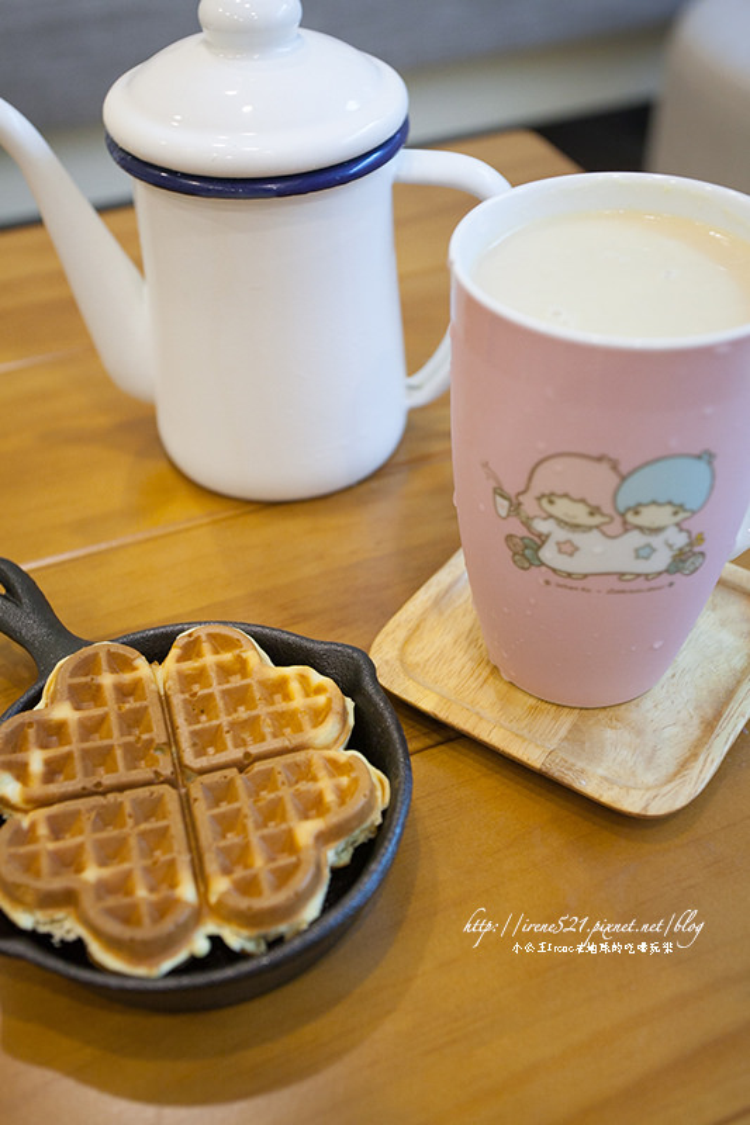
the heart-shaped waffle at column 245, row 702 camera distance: 0.464 m
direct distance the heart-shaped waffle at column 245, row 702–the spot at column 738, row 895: 0.154 m
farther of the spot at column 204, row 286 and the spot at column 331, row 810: The spot at column 204, row 286
